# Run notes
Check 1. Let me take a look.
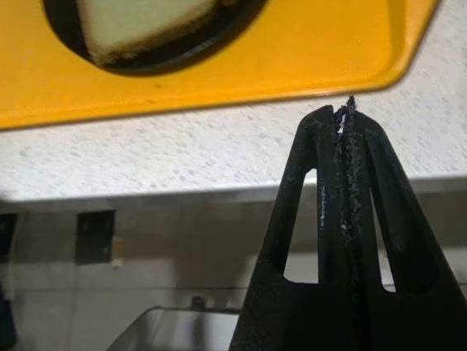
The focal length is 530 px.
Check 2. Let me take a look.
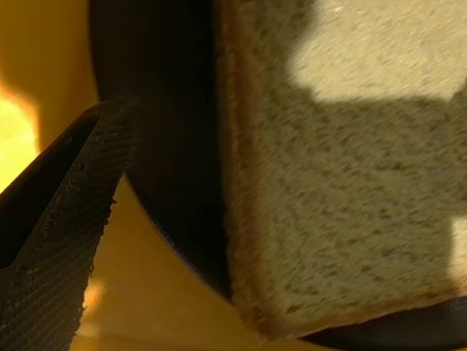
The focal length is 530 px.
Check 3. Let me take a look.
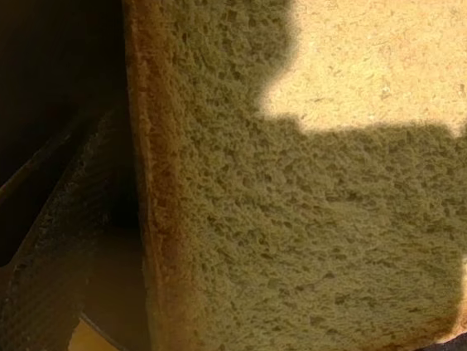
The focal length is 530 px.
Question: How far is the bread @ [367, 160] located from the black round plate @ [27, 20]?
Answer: 8.1 cm

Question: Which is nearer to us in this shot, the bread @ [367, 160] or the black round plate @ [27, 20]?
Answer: The black round plate

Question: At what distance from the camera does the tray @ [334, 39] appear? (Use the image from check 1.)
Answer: 39.9 cm

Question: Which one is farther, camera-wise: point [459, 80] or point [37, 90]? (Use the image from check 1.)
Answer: Point [37, 90]

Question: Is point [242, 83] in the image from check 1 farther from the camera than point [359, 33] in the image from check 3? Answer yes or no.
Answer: Yes

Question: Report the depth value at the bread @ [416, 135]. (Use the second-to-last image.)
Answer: 15.3 cm

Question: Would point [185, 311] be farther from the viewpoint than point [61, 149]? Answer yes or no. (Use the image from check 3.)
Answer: Yes

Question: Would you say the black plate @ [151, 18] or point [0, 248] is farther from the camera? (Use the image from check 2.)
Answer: The black plate @ [151, 18]

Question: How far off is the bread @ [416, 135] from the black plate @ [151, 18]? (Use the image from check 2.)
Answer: 8.1 cm

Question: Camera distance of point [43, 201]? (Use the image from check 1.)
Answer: 42.3 cm

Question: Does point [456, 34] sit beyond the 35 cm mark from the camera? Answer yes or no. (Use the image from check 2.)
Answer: No

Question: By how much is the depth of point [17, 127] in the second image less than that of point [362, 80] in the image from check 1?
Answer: 23.0 cm

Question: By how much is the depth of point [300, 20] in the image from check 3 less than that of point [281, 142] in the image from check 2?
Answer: 2.8 cm

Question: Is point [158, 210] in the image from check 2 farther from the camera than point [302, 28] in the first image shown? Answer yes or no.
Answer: No

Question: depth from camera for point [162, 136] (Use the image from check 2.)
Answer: 14.5 cm

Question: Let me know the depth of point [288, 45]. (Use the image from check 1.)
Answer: 40.7 cm

